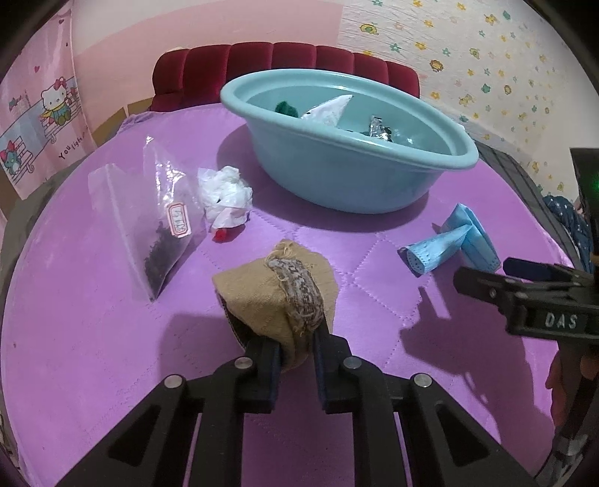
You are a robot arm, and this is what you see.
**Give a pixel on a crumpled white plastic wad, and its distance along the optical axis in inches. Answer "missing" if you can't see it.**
(224, 195), 6.2 inches

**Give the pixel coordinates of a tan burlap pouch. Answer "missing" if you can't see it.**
(277, 292)

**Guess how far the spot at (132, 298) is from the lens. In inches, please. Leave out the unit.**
5.5

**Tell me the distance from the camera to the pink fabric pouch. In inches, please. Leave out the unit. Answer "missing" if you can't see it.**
missing

